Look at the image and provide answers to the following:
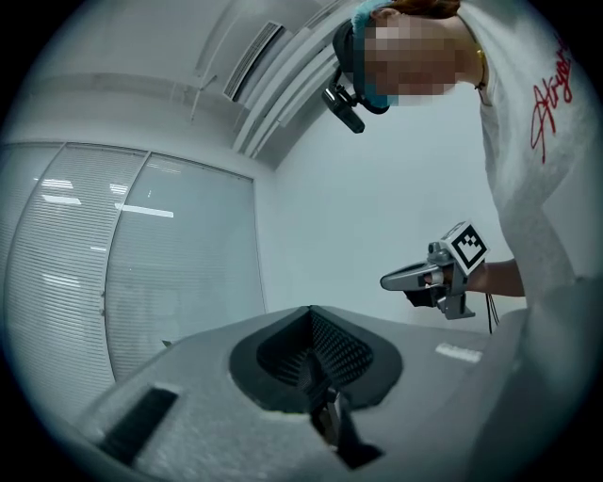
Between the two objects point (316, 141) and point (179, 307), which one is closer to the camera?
point (179, 307)

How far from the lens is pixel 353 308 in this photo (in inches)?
31.53

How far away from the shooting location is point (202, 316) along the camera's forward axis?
77.0 cm

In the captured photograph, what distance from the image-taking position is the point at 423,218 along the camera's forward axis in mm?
581

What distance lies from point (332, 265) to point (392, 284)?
2.518 feet

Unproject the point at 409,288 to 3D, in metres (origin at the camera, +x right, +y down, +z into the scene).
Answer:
(0.166, 0.076, 0.186)

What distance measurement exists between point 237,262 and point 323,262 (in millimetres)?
683

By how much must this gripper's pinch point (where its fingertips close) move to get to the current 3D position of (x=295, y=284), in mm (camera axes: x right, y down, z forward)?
(-76, 342, 1109)

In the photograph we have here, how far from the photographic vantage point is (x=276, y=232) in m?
1.433

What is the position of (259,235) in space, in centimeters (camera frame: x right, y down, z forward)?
(-40.5, -4.0, 128.8)

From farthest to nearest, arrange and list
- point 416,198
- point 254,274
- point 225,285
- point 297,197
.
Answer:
point 297,197
point 254,274
point 225,285
point 416,198

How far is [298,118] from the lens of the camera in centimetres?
155.7

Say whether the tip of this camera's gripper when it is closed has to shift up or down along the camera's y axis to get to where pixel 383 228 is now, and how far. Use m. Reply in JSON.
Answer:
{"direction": "up", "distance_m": 0.120}

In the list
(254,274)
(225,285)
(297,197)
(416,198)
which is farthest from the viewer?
(297,197)

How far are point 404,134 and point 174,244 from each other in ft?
5.577

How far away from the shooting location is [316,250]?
42.95 inches

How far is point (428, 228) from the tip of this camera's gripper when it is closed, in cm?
76.0

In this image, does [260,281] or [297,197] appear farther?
[297,197]

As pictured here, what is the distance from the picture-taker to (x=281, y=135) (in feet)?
5.954

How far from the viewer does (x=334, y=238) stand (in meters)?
0.983

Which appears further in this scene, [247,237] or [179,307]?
[247,237]

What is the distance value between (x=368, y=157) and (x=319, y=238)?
0.678 m

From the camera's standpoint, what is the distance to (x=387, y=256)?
701 mm

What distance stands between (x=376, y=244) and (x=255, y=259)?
95.3 cm

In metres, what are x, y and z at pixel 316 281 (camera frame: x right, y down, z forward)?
(0.098, 0.311, 1.050)

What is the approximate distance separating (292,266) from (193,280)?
801 millimetres

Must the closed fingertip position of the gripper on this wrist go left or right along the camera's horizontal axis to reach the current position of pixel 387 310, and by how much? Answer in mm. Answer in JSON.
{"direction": "right", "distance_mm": 447}
